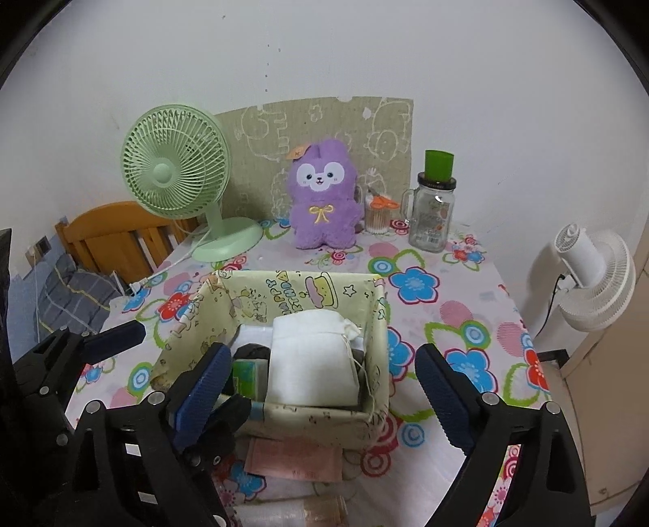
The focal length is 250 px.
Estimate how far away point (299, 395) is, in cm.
16.6
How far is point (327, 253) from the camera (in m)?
0.468
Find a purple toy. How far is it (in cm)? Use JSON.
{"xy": [325, 213], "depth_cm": 44.2}
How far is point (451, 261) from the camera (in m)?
0.421
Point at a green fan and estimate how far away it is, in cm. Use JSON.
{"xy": [174, 152], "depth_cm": 30.0}
